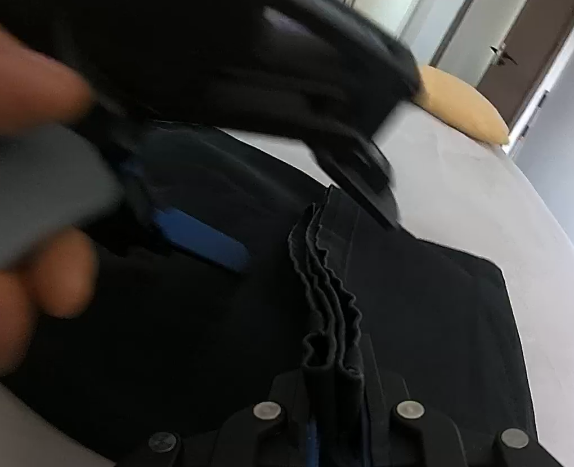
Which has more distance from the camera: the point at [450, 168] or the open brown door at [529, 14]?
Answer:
The open brown door at [529, 14]
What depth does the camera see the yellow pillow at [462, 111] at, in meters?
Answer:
0.87 m
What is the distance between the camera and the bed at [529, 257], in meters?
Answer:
0.40 m
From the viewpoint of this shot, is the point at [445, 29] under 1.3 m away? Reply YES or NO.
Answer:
NO
